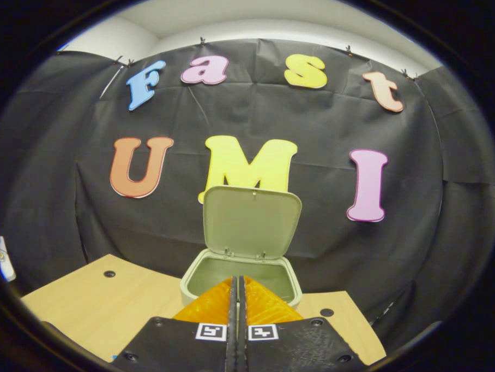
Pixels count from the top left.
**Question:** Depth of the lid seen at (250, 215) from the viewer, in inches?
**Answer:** approximately 14.4 in

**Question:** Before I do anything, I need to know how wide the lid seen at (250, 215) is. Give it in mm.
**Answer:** approximately 204 mm

